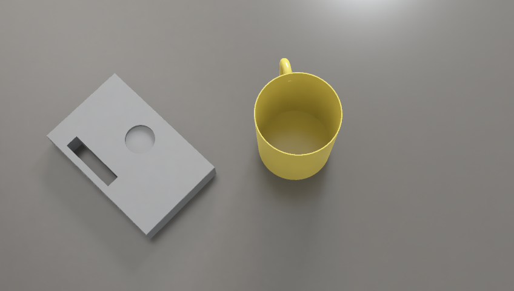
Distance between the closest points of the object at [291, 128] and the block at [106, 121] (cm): 6 cm
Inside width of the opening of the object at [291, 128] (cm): 10 cm
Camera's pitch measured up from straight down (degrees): 17°
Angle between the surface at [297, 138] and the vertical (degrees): 90°
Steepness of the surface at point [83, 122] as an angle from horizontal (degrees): 0°
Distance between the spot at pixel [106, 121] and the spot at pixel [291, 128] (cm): 23 cm
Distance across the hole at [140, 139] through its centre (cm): 4 cm
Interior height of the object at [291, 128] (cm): 12 cm
